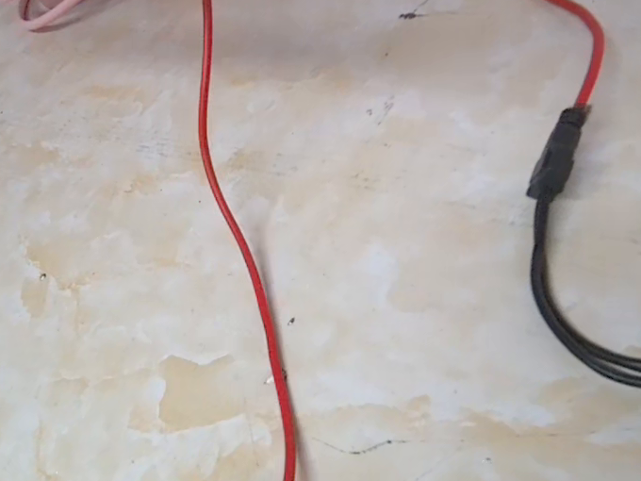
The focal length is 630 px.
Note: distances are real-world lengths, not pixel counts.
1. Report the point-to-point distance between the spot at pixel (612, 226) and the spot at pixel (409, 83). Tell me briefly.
Best guess: 10.8 centimetres.
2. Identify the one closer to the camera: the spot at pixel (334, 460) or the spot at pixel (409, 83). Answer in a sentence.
It's the spot at pixel (334, 460).
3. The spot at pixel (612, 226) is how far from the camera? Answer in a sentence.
It's 21.3 centimetres away.
